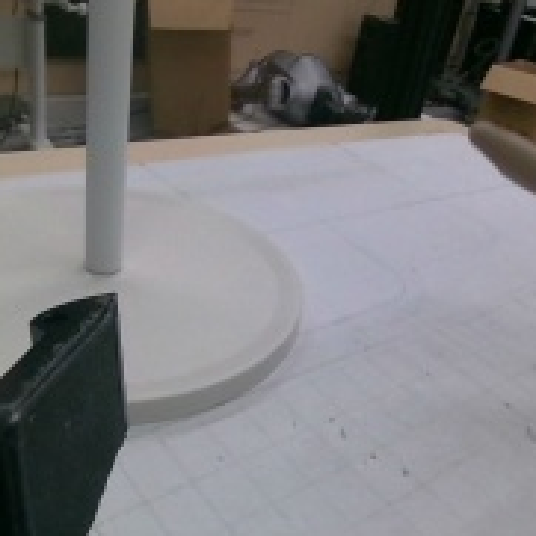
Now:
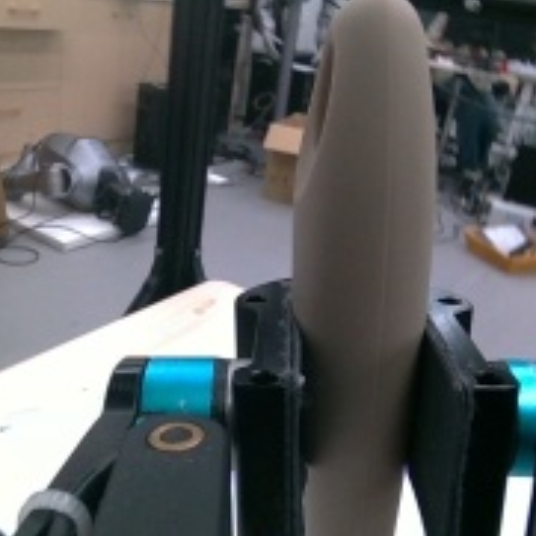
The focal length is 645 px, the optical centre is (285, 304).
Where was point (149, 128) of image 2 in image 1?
[367, 60]
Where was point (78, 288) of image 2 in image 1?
hidden
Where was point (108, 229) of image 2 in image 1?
hidden
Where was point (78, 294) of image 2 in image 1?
hidden
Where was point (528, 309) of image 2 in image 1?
out of view
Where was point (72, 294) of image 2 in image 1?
hidden
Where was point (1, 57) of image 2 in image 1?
out of view
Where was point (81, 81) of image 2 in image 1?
[311, 7]
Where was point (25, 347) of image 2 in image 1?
hidden
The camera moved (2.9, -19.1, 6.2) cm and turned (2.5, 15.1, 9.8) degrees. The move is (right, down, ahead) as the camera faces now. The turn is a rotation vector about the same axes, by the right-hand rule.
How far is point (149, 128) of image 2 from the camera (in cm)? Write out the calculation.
Same point in image 1: (367, 60)
Lens distortion: small
Corrected for the turn = (367, 60) rotated by (-2.5, -15.1, -9.8) degrees = (157, 94)
Disparity in y = 94 − 128 = -34 px
Pixels from centre = 94 − 304 = -210 px
Depth = (focal length × move down − pixels from centre × move ahead) ÷ disparity = (645 × (-19.1) − (-210) × 6.2) ÷ (-34) = (-12319.5 − (-1302)) ÷ (-34) = -11017.5 ÷ (-34) = 324.0 cm
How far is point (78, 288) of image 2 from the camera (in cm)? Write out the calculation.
Same point in image 1: hidden, so can't triangulate
Depth by eye ≈ 202.8 cm
